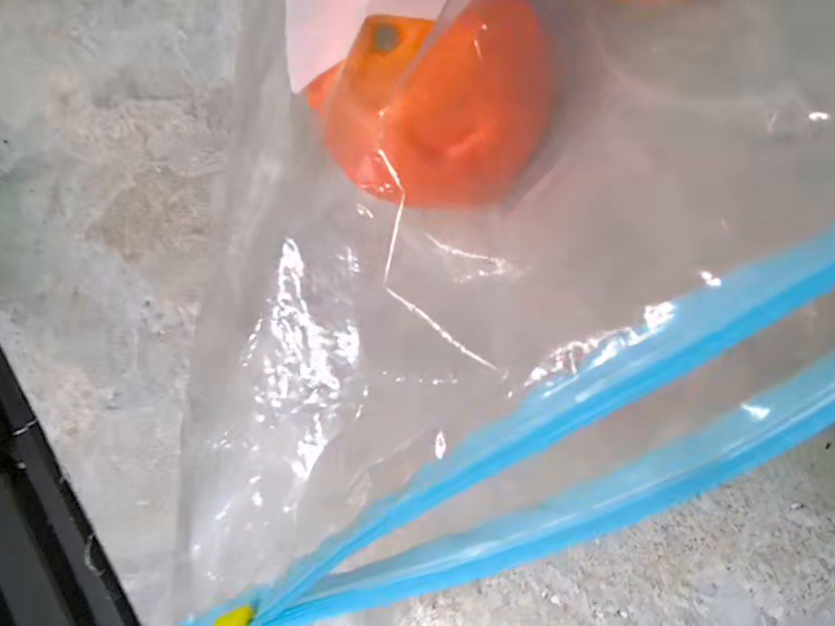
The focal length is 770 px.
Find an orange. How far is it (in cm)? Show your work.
Pixel: (431, 119)
Edge pixels: (325, 144), (551, 71)
Span in pixels = sqrt((551 - 325)^2 + (144 - 71)^2) = 237 px
Real span ≈ 7.1 cm
Distance = focal length * real span / span in pixels = 770 * 7.1 / 237 = 23.1 cm
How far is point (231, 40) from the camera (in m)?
0.324
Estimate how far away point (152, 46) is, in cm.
33.9
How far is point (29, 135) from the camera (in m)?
0.351
